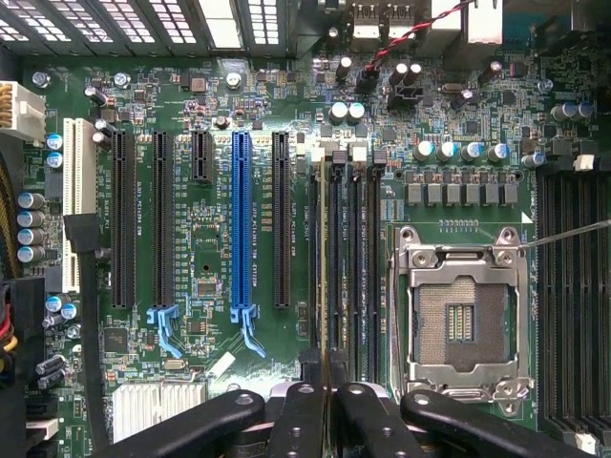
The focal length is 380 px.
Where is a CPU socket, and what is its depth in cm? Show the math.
Position in the image: (468, 290)
Opposite edges: (408, 323), (528, 318)
Apparent span = sqrt((528 - 408)^2 + (323 - 318)^2) = 120 px
Real span: about 6.7 cm
Distance = focal length * real span / apparent span = 380 * 6.7 / 120 = 21.2 cm
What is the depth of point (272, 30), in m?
0.175
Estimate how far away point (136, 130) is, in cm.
19.7
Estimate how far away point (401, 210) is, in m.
0.201
